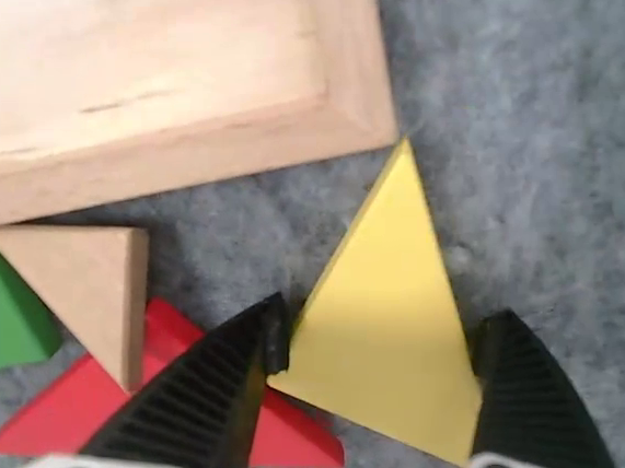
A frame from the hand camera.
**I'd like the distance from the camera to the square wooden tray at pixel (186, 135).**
Around 0.09 meters.

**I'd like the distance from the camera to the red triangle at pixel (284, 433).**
Around 0.12 meters.

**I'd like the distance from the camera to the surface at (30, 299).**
Around 0.12 meters.

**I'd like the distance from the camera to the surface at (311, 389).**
Around 0.12 meters.

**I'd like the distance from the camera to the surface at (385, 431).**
Around 0.12 meters.

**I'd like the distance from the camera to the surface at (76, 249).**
Around 0.10 meters.

